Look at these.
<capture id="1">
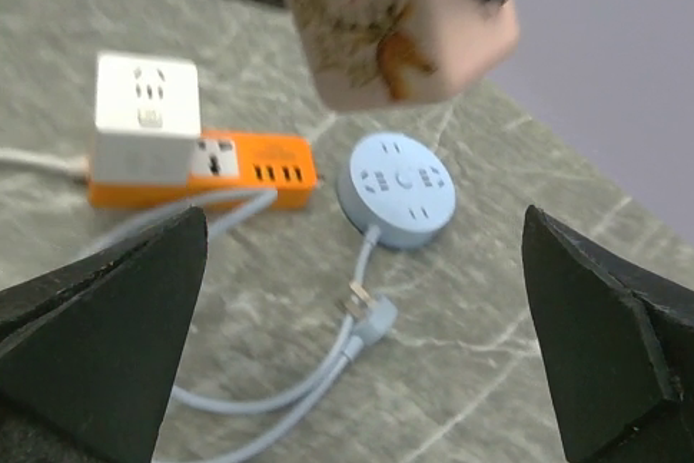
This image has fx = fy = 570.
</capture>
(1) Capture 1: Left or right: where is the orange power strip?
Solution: left
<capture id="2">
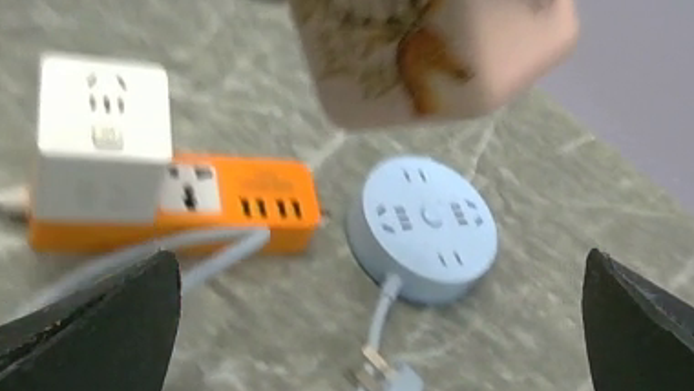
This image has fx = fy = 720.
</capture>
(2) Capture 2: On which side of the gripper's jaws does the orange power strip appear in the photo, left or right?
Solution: left
